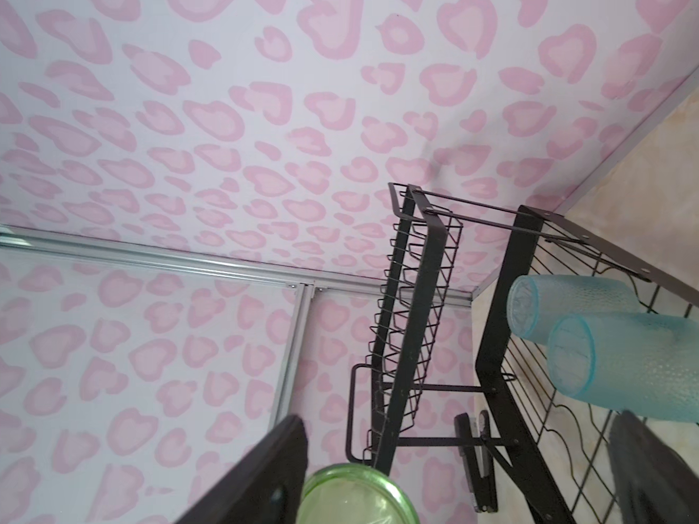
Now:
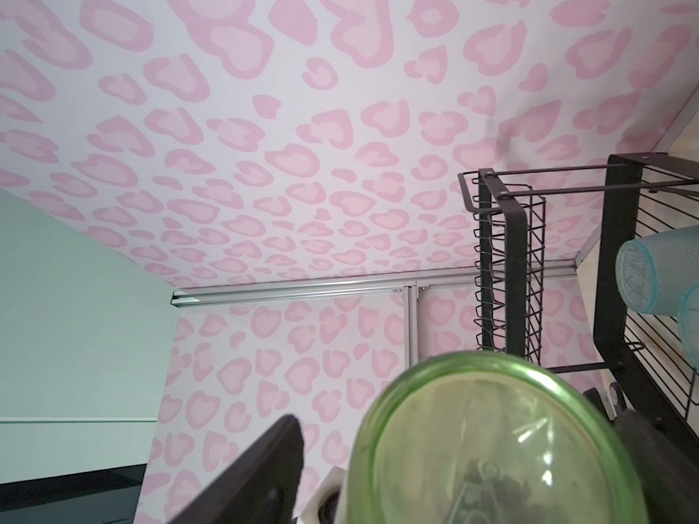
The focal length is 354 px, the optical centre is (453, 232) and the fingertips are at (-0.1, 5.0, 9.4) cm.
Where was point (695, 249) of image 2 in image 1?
[569, 292]
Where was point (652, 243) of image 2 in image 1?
[540, 280]
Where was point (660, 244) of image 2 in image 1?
[545, 282]
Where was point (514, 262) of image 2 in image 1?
[427, 271]
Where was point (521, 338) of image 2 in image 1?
[417, 344]
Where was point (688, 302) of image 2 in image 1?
[558, 329]
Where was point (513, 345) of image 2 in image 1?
[408, 349]
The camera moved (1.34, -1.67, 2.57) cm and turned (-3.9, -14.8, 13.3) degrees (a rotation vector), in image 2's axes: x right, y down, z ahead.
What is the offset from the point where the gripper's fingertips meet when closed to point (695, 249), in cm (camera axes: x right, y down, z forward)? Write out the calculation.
Match in image 1: (569, 292)
Lens distortion: small, but non-square pixels can throw off triangulation
Estimated depth ~ 27.3 cm
Right of the camera = (x - centre x) * depth / focal length = (695 - 453) * 27.3 / 354 = 18.7 cm
Down from the camera = (y - centre y) * depth / focal length = (249 - 232) * 27.3 / 354 = 1.3 cm
Offset = (right, down, depth) - fingertips = (18.7, 1.3, 27.3) - (-0.1, 5.0, 9.4) = (18.8, -3.7, 17.9) cm
If I closed now, would that point be between the fingertips? no
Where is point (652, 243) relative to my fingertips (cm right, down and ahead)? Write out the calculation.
Match in image 1: (540, 280)
Lens distortion: small, but non-square pixels can throw off triangulation
Estimated depth ~ 28.3 cm
Right of the camera = (x - centre x) * depth / focal length = (652 - 453) * 28.3 / 354 = 15.9 cm
Down from the camera = (y - centre y) * depth / focal length = (243 - 232) * 28.3 / 354 = 0.9 cm
Offset = (right, down, depth) - fingertips = (15.9, 0.9, 28.3) - (-0.1, 5.0, 9.4) = (16.0, -4.1, 18.9) cm
If I closed now, would that point be between the fingertips? no
